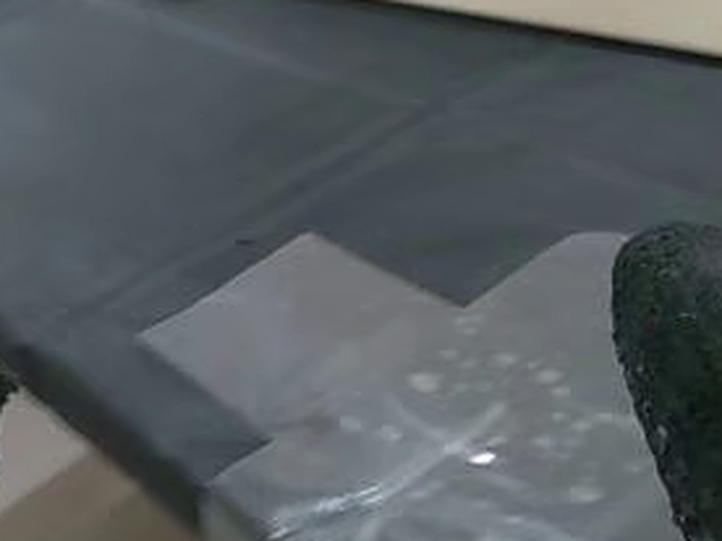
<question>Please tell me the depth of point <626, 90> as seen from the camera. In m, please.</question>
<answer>Approx. 0.324 m</answer>
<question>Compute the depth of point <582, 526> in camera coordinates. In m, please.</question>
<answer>Approx. 0.186 m</answer>
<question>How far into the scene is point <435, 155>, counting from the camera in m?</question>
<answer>Approx. 0.299 m</answer>
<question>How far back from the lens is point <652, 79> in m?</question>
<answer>Approx. 0.327 m</answer>
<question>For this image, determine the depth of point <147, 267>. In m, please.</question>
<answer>Approx. 0.262 m</answer>
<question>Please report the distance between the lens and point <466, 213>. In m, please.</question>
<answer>Approx. 0.272 m</answer>
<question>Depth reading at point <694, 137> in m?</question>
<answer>Approx. 0.296 m</answer>
